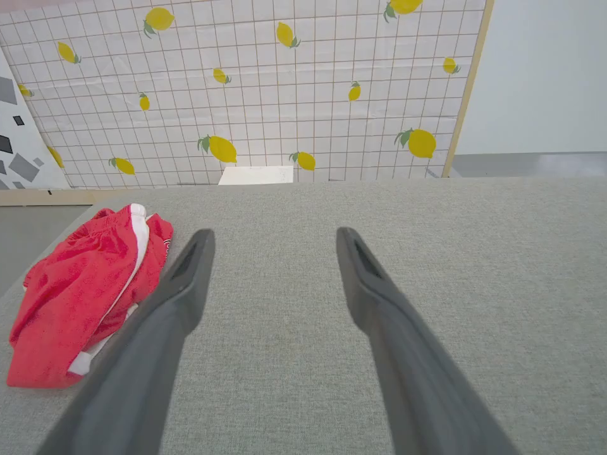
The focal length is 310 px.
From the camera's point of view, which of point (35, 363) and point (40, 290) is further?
point (40, 290)

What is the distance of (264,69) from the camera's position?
2.573ft

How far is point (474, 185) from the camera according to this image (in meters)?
0.45

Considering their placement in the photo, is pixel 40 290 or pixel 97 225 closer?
pixel 40 290

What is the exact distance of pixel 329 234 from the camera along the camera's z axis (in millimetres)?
347

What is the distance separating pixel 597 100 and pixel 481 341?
125.2cm

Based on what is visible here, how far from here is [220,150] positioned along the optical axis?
3.023 feet

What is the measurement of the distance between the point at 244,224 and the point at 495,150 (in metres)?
1.12

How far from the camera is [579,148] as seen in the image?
1.16 meters

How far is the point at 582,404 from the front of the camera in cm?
21.5

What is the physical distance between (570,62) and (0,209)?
6.756 feet

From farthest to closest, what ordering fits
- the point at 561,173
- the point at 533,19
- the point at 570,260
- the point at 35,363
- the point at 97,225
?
the point at 561,173 > the point at 533,19 > the point at 570,260 > the point at 97,225 > the point at 35,363

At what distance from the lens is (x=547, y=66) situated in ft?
3.24

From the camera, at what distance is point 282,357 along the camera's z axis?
9.26 inches

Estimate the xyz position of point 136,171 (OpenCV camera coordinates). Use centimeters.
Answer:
(-55.2, -18.8, 95.7)

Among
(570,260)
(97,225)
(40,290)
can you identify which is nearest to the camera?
(40,290)

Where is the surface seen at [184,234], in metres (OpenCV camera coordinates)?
(-0.140, 0.007, 0.350)

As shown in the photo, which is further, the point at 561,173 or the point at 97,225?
the point at 561,173

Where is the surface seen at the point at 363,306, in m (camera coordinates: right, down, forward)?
(0.016, 0.021, 0.087)

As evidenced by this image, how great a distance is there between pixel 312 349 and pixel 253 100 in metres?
0.76

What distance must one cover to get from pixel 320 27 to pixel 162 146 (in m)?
0.56

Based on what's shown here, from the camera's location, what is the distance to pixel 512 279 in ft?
0.97

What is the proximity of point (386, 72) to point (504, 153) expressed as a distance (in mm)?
632
